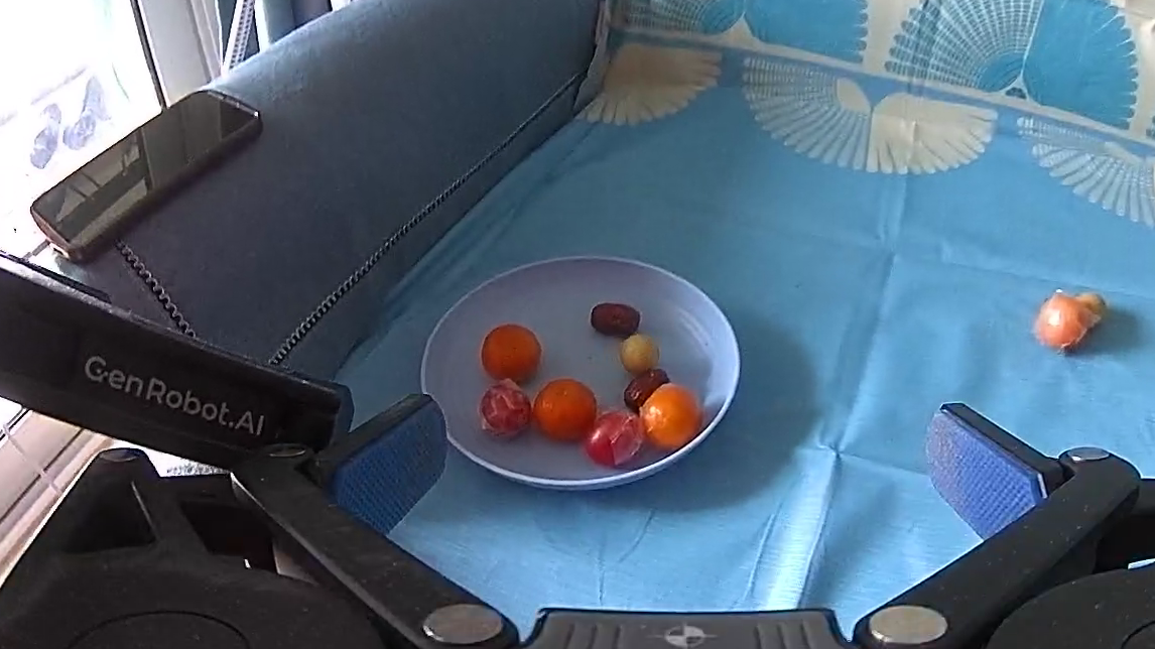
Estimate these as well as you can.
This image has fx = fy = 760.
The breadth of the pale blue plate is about 19 cm.
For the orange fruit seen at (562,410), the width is 4 cm.
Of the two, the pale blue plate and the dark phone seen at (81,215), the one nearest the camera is the dark phone.
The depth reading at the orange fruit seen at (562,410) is 42 cm.
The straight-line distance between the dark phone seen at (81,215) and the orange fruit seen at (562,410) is 31 cm.
